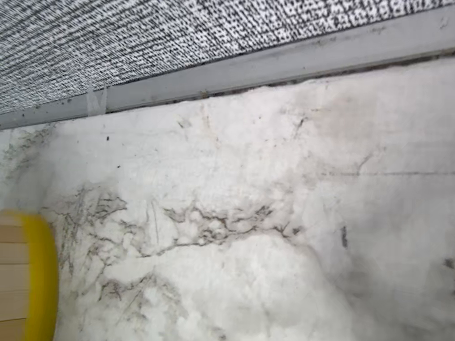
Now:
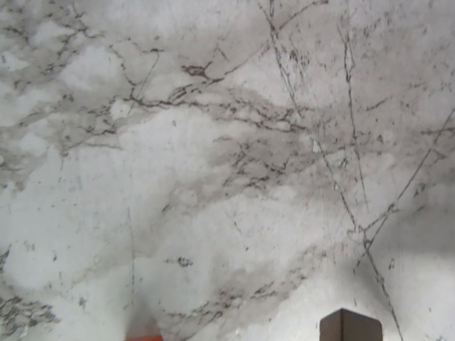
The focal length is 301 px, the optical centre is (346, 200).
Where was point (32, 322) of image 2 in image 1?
out of view
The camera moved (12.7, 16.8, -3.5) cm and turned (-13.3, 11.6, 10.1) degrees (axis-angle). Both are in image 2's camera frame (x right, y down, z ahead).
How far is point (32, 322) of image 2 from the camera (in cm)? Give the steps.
Match in image 1: out of view, so can't triangulate
Depth by eye ≈ 20.1 cm
